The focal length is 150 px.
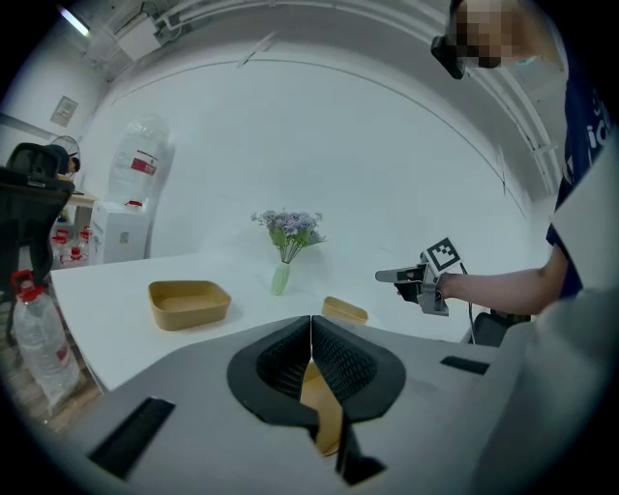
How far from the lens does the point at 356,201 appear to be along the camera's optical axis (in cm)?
64.7

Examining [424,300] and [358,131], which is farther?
[358,131]

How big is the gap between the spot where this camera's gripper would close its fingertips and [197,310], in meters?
0.255

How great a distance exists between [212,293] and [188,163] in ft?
2.559

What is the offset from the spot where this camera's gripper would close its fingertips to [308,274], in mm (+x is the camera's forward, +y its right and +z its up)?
(540, -14, -73)

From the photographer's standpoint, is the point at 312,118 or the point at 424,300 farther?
the point at 312,118

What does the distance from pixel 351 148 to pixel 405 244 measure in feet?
1.815

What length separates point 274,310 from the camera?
0.409 metres

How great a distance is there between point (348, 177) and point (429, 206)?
1.608 feet

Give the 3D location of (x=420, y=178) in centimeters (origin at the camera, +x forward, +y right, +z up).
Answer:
(65.5, 61.2, 37.5)

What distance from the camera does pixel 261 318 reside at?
348 mm

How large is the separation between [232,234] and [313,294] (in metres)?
0.469

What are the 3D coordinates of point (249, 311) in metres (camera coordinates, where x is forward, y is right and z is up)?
(0.355, -0.161, -0.176)

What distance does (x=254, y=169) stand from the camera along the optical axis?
2.069 feet

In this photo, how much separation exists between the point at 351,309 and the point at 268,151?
805 millimetres

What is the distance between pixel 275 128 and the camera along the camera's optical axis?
62.7 cm

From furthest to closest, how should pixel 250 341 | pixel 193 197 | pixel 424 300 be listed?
pixel 193 197
pixel 424 300
pixel 250 341

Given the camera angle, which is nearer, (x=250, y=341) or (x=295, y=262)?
(x=250, y=341)

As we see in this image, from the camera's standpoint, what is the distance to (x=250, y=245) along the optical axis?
2.099 ft

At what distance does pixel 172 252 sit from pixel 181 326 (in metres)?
0.677

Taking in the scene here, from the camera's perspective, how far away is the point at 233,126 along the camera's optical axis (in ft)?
2.033

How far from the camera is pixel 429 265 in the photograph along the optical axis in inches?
9.67

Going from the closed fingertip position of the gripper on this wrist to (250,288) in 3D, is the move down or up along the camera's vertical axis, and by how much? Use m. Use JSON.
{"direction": "down", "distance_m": 0.101}

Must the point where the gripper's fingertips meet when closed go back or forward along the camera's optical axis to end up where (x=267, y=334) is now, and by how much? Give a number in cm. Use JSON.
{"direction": "back", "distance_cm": 3.6}

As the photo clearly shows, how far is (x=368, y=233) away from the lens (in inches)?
25.70

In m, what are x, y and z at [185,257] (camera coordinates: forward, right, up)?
(0.514, -0.528, -0.050)

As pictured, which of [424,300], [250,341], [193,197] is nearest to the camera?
[250,341]
